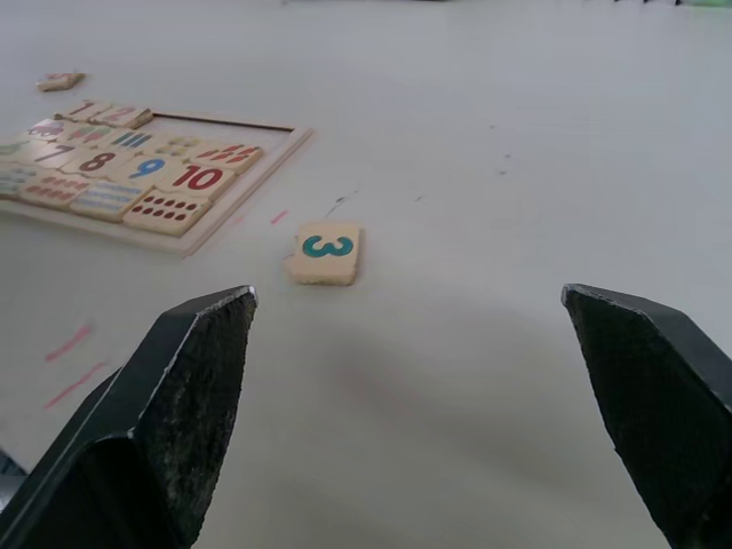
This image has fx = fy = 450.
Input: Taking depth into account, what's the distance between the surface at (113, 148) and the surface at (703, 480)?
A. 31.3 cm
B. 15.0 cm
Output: A
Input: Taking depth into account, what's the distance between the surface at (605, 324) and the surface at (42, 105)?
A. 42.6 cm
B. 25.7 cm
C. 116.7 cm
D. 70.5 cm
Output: A
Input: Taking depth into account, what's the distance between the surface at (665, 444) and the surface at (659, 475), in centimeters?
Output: 0.5 cm.
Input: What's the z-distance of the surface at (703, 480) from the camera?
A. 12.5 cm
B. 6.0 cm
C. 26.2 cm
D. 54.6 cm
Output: B
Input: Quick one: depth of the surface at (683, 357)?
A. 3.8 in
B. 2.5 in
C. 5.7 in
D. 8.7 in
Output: B
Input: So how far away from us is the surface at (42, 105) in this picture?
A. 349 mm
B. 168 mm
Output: A
